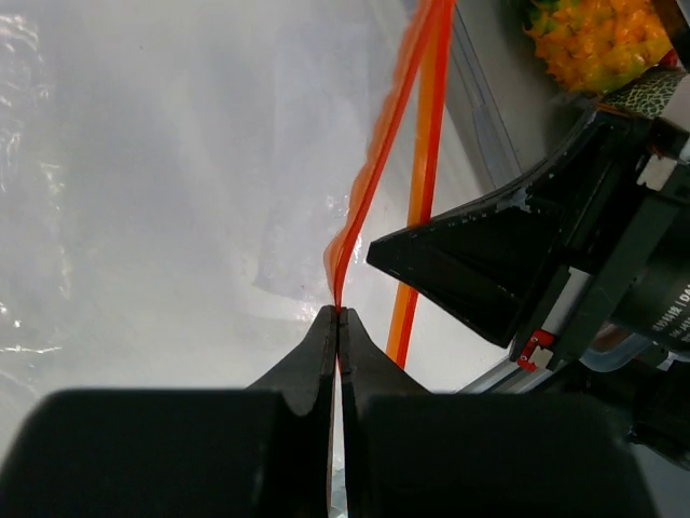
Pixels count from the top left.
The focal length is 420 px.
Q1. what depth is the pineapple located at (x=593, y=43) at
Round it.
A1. It's about 32 cm away.

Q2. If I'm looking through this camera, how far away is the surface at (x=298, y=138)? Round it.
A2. It's roughly 33 cm from the lens.

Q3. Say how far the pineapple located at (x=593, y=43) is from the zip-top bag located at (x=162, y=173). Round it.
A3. Roughly 34 cm.

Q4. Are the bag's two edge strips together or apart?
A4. The two strips are apart.

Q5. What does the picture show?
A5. Black gripper fingers pinch the red-orange edge of a clear plastic bag, with another black gripper and a bumpy orange-yellow fruit-like object on the right.

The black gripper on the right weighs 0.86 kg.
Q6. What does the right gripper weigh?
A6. The right gripper weighs 0.86 kg.

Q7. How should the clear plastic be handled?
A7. Gently, without tearing it.

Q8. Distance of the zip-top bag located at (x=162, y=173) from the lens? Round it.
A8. Depth: 31 cm.

